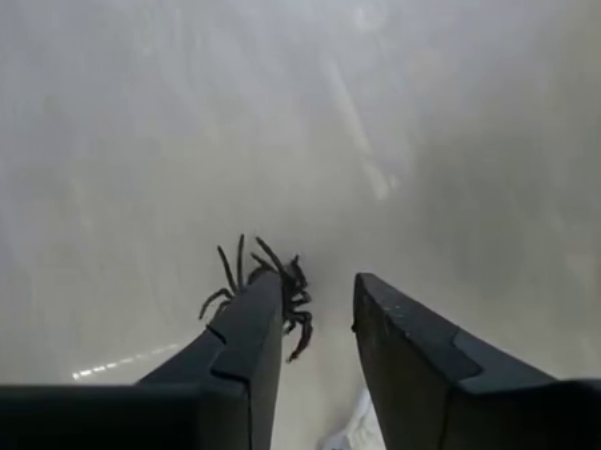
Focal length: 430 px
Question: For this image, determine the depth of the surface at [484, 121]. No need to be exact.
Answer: roughly 4 inches

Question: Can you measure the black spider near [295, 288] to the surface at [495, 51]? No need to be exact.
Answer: roughly 3 inches

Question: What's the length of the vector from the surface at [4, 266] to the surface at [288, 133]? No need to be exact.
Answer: roughly 5 inches

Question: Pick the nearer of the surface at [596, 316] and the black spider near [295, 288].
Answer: the surface at [596, 316]

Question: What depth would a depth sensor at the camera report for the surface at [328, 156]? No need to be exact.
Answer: roughly 5 inches

